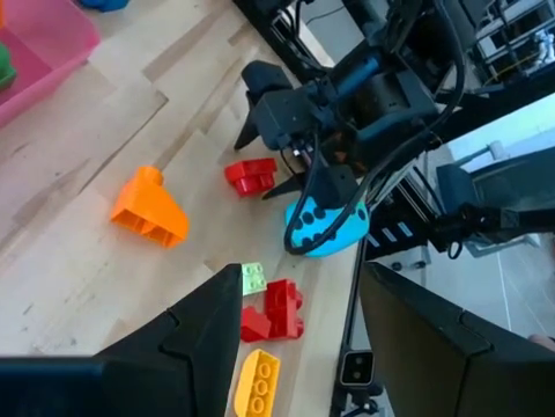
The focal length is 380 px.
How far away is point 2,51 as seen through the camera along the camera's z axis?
27.5 cm

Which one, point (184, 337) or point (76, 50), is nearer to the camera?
point (184, 337)

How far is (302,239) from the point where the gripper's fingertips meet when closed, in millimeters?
379

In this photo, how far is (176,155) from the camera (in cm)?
41.0

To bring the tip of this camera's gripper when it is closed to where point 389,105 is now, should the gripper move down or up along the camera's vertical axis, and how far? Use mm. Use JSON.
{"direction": "up", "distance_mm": 106}

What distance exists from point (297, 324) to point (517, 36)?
5.74 metres

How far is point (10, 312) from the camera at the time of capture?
253 mm

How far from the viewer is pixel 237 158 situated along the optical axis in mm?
481

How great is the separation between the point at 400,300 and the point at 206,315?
0.04 meters

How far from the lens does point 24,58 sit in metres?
0.32

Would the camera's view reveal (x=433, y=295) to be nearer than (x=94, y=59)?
Yes

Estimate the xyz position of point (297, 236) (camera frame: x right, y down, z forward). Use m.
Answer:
(0.026, 0.037, 0.490)

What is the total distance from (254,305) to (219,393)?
13.51 inches

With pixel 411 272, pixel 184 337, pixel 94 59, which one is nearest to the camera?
pixel 184 337

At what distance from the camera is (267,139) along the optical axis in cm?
35.9

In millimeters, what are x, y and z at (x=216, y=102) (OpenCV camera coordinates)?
(-80, -139, 492)

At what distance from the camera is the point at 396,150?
329 mm

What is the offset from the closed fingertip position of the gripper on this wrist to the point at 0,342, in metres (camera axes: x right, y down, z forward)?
(-0.193, 0.069, 0.134)

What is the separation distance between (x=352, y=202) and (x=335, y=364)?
0.724 ft

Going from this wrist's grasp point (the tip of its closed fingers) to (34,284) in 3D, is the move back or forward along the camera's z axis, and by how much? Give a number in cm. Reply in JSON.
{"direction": "forward", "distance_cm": 15.9}

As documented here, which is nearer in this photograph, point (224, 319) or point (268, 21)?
point (224, 319)

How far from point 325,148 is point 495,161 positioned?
8.026ft

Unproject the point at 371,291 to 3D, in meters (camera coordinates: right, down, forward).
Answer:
(0.024, 0.021, 0.097)

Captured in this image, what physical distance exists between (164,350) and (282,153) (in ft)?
1.57

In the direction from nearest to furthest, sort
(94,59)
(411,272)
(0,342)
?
(0,342), (94,59), (411,272)

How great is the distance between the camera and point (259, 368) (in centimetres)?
36.1

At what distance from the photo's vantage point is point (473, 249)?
8.152 feet
